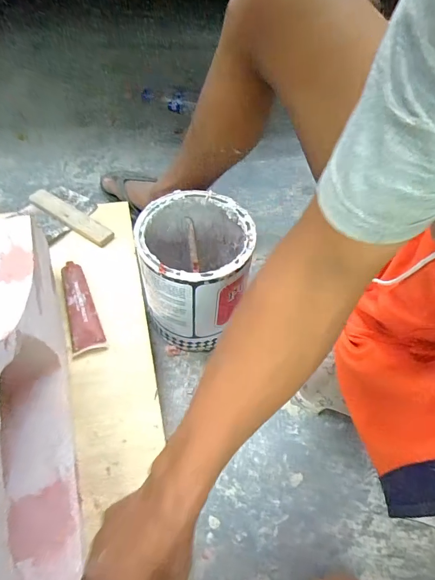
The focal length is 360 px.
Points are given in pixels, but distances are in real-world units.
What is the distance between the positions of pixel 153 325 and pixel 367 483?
408 mm

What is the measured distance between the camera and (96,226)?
70.6 centimetres

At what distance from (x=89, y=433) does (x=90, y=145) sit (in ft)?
2.48

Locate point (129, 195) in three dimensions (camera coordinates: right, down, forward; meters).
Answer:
(-0.192, -0.205, 0.780)

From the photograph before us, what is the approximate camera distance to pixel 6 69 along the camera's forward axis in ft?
3.57

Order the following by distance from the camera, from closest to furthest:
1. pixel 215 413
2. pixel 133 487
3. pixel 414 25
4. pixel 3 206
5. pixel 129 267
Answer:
pixel 414 25 → pixel 215 413 → pixel 133 487 → pixel 129 267 → pixel 3 206

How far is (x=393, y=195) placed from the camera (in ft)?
0.68

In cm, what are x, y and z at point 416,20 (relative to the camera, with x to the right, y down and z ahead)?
(9.7, -13.1, 17.5)

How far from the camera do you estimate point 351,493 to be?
1.679ft

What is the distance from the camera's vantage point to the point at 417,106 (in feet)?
0.59

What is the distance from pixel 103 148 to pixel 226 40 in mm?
600

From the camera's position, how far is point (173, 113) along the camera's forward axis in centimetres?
106.8

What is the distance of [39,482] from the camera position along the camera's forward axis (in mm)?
443

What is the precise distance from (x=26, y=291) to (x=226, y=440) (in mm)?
293

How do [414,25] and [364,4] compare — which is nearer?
[414,25]

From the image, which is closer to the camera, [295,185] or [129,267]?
[129,267]

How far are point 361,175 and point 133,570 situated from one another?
336 millimetres

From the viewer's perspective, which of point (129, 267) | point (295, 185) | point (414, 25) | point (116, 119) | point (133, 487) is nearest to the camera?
point (414, 25)

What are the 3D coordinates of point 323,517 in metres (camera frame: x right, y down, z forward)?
(0.145, 0.311, 0.491)

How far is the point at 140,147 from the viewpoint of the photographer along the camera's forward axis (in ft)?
3.21

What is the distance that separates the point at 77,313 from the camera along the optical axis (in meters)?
0.58

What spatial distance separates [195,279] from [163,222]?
0.17 meters

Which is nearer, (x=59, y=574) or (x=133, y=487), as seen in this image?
(x=59, y=574)
